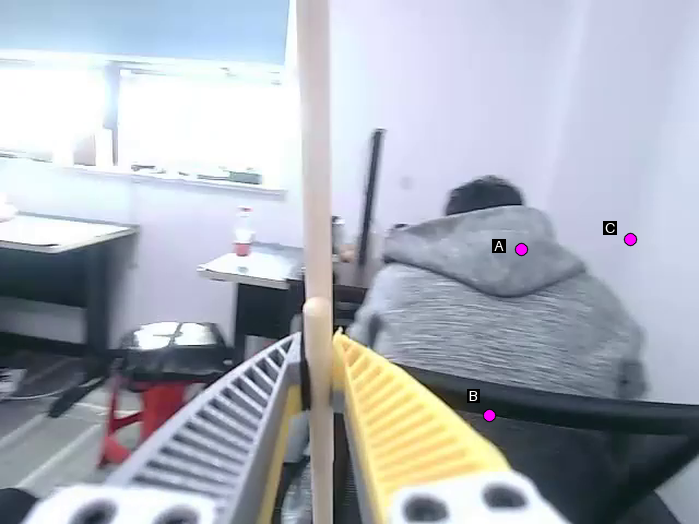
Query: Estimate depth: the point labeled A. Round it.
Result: Around 81 cm.
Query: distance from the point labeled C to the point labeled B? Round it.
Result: I get 136 cm.
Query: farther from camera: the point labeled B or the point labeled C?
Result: The point labeled C is more distant.
